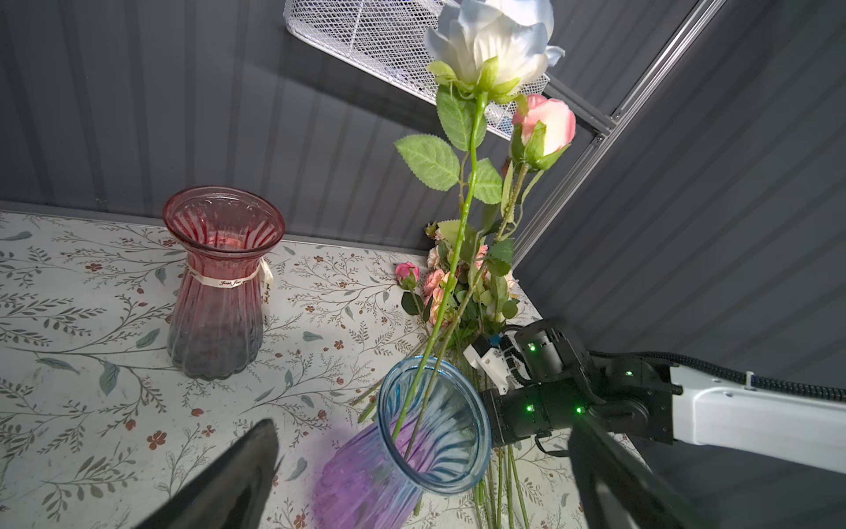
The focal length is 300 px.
**If you rotated the image a half turn, which side of the red vase would the pink rose @ (547, 111) be on, left or right?**
Left

**Counting pixel rows from the top of the image, which of the red vase or the pink rose @ (547, 111) has the lower row index?**
The pink rose

**If the pink rose @ (547, 111) and the red vase traded places, would the pink rose @ (547, 111) end up to the right or left of the red vase?**
Left

